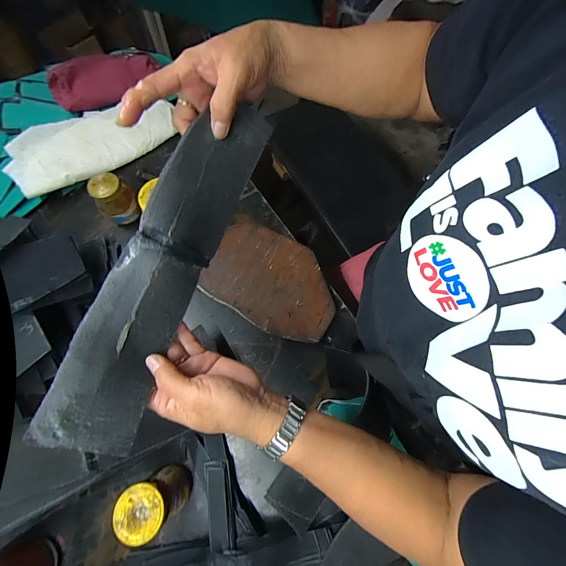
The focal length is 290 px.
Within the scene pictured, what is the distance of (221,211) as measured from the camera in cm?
30.9

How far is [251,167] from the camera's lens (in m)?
0.314

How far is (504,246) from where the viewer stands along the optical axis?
18.4cm

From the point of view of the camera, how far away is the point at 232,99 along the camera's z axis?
26.9cm

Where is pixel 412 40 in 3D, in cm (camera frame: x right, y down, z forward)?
(13.6, -25.3, 30.3)

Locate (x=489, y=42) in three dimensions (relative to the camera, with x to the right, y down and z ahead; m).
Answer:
(0.138, -0.161, 0.194)

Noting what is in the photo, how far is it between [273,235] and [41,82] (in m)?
0.671

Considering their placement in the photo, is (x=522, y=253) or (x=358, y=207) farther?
(x=358, y=207)

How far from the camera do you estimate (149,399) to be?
0.255 metres

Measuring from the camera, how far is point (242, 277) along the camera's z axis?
529mm

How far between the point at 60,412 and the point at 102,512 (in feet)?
1.069

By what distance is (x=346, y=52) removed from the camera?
30.5 cm

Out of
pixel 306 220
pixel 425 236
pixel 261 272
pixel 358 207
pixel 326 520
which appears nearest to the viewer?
pixel 425 236

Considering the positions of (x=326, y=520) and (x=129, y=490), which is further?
(x=326, y=520)

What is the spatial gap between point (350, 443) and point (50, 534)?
0.452 m

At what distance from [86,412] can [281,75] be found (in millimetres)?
363

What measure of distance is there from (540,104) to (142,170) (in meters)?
0.647

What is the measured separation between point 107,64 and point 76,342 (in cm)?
66.0

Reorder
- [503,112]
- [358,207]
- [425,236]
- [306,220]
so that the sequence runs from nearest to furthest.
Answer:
[503,112] → [425,236] → [358,207] → [306,220]

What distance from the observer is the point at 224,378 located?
0.262 m

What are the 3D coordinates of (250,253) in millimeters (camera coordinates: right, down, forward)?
(-61, -56, 546)

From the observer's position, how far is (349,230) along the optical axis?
0.795 meters

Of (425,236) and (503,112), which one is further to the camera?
(425,236)
